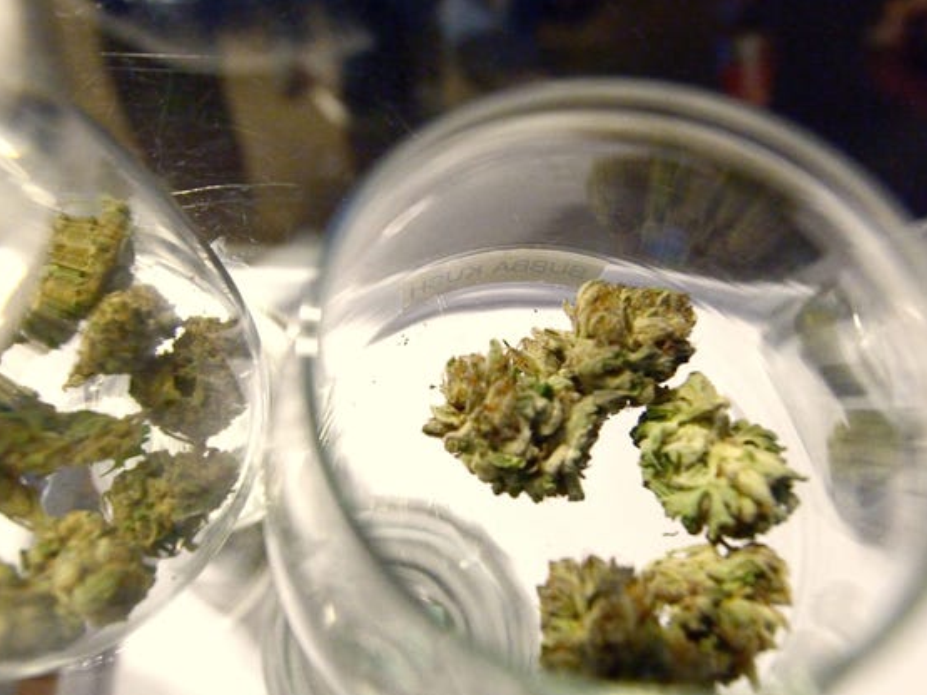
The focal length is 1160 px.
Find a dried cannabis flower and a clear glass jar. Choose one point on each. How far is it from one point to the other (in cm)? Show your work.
Dried cannabis flower: pixel (560, 388), depth ≈ 15.3 cm
Clear glass jar: pixel (483, 557), depth ≈ 16.7 cm
Offset across the image ≈ 2.6 cm
Depth offset = 16.7 - 15.3 = 1.4 cm
Distance = √(offset across the image² + depth offset²) = √(2.6² + 1.4²) = 3.0 cm
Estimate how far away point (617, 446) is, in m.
0.172
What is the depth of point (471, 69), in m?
0.213
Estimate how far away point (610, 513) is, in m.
0.168
